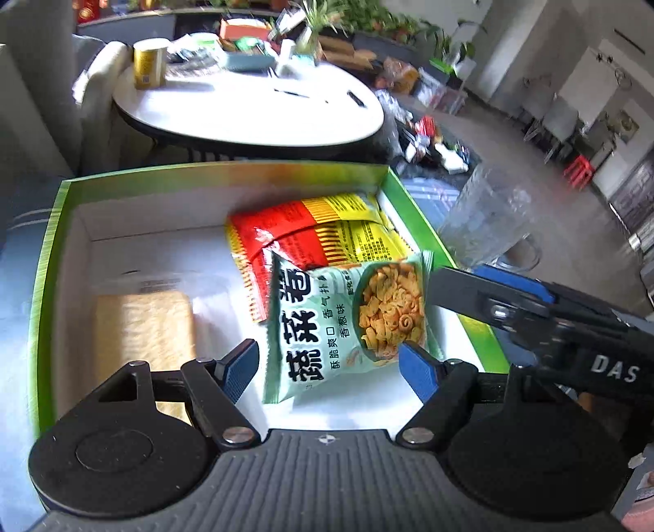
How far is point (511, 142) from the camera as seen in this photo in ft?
9.075

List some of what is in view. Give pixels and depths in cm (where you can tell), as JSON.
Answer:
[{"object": "green snack bag", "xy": [347, 323], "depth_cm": 18.1}, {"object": "pale wrapped biscuit pack", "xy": [143, 327], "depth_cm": 16.0}, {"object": "green-rimmed box", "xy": [45, 262]}]

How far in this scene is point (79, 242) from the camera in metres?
0.172

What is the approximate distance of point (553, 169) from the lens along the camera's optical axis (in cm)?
305.7

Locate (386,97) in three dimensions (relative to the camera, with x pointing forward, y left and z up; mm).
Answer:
(901, -201, 598)

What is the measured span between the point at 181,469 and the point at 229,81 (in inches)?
32.17

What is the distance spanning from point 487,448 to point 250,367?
0.321 ft

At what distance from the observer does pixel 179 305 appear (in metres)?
0.179

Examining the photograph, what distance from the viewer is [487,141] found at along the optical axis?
2.392 metres

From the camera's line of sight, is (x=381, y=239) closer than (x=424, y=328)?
No

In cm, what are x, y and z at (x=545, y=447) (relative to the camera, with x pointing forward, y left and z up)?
(4.6, -4.8, -3.8)

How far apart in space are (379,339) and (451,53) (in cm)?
311.8

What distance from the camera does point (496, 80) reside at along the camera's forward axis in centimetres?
295.4

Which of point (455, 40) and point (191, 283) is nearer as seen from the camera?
point (191, 283)

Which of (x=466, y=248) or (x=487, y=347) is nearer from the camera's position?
(x=487, y=347)

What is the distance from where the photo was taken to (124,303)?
164mm

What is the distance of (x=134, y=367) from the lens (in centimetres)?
8.2

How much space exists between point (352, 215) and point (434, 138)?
0.828 meters
